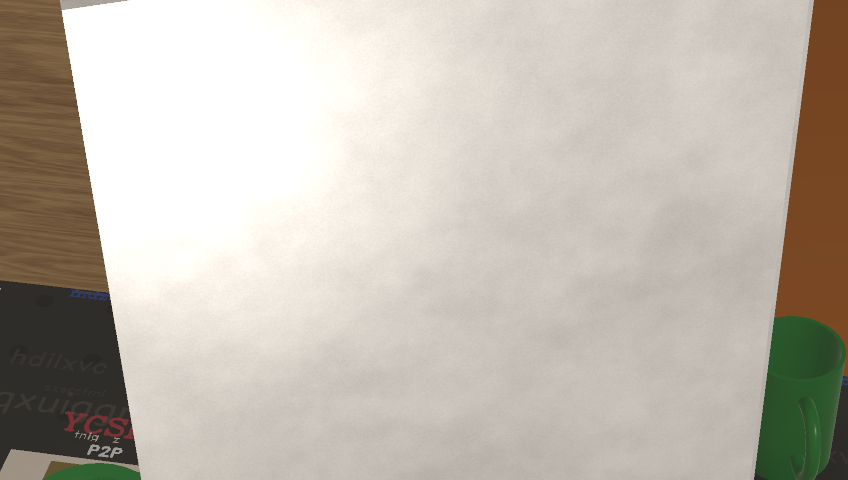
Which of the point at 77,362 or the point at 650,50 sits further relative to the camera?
the point at 77,362

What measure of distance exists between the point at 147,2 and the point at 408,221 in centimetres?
15.4

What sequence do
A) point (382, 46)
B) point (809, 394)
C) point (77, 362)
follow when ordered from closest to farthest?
point (382, 46)
point (809, 394)
point (77, 362)

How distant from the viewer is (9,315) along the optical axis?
59.12 inches

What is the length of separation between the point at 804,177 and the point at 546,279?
232.5 cm

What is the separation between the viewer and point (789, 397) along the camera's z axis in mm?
1296

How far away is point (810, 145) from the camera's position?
3.150 m

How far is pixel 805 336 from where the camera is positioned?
1341 mm

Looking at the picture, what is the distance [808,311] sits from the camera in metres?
2.841

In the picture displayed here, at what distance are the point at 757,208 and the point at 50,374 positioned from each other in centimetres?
75.6

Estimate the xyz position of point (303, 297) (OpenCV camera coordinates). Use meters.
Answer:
(-0.050, 0.024, 0.806)

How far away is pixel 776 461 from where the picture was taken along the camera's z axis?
1.337 meters

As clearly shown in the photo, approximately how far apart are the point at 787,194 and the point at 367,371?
0.650 feet

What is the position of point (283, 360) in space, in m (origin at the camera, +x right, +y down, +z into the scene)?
(-0.060, 0.052, 0.826)

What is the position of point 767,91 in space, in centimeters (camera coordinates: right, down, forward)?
(14.2, -6.1, 79.5)

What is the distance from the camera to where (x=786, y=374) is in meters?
1.367

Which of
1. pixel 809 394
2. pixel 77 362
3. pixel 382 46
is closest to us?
pixel 382 46

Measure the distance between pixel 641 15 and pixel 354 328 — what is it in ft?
0.602

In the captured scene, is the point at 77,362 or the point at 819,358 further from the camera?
the point at 77,362

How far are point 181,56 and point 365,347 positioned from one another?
0.175 meters

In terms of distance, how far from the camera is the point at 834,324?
110.94 inches

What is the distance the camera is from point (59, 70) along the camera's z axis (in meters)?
2.485
